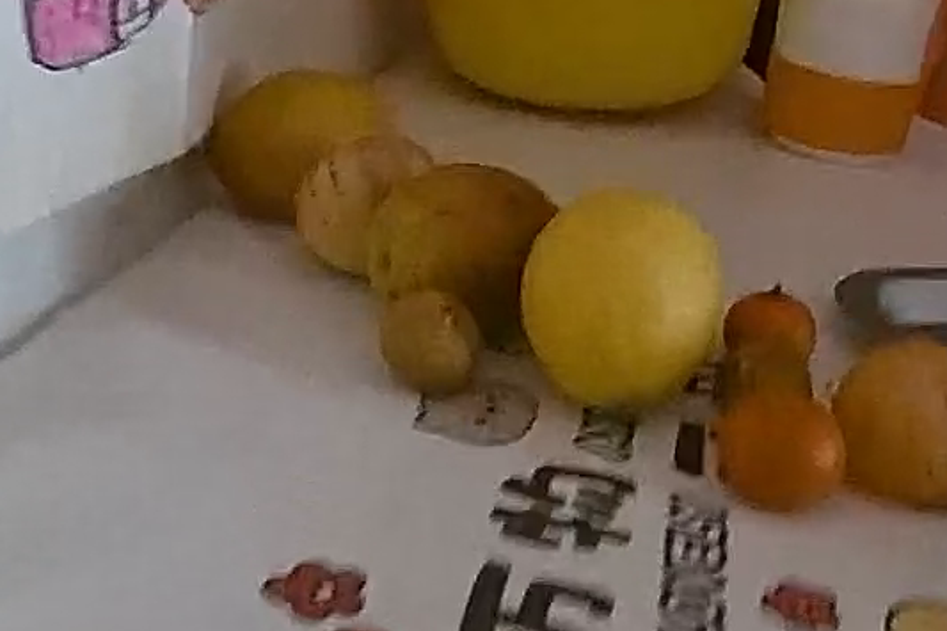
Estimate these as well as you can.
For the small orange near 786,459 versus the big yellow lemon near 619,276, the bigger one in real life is the big yellow lemon.
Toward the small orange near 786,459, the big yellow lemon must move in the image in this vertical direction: down.
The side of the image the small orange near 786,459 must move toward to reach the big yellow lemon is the left.
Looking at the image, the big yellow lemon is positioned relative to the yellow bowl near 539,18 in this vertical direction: down.
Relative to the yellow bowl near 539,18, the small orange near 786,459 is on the right in the image.
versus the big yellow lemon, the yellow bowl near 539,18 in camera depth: farther
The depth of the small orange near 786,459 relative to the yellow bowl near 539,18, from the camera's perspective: closer.
